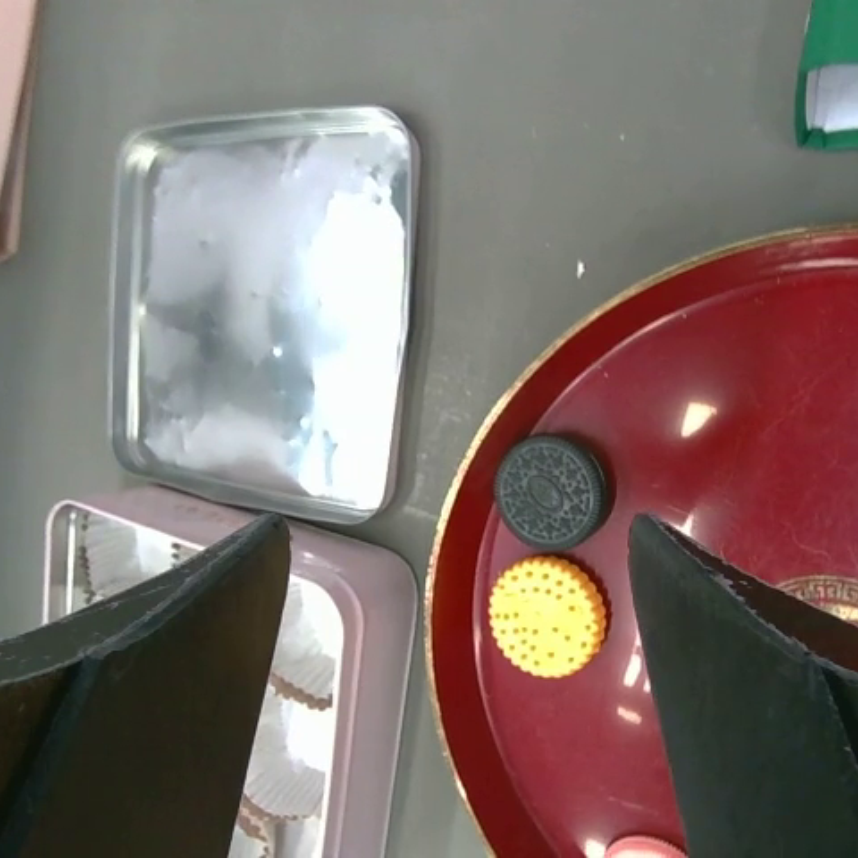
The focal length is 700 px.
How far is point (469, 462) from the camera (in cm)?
27.4
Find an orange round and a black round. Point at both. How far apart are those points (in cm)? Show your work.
Orange round: pixel (547, 615), depth ≈ 27.6 cm
Black round: pixel (551, 492), depth ≈ 27.0 cm
Difference across the image ≈ 4.9 cm
Depth difference = 27.6 - 27.0 = 0.6 cm
Straight-line distance = sqrt(difference across the image^2 + depth difference^2) = sqrt(4.9^2 + 0.6^2) = 4.9 cm
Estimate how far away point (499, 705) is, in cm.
30.1
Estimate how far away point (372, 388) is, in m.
0.322
